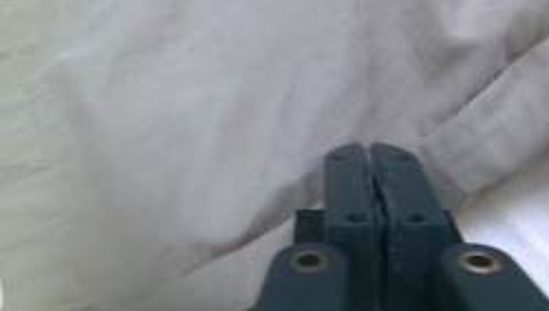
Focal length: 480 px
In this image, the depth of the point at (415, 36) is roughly 14.3 cm.
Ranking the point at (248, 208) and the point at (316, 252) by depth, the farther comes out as the point at (248, 208).
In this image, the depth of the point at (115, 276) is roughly 12.3 cm.
